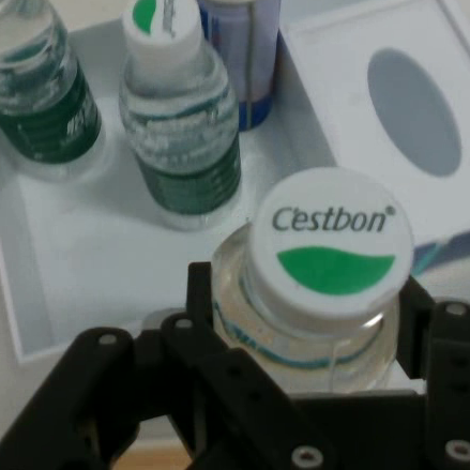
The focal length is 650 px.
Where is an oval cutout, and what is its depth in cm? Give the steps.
Pixel: (415, 109)
Edges: (379, 52), (448, 173)
Apparent size = sqrt((448 - 379)^2 + (173 - 52)^2) = 139 px
Physical size: about 8.3 cm
Depth = focal length * physical size / apparent size = 650 * 8.3 / 139 = 38.8 cm
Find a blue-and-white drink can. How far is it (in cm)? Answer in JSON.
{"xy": [238, 41], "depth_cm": 35.7}
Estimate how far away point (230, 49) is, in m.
0.364
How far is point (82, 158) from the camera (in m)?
0.421
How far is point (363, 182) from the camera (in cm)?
15.0
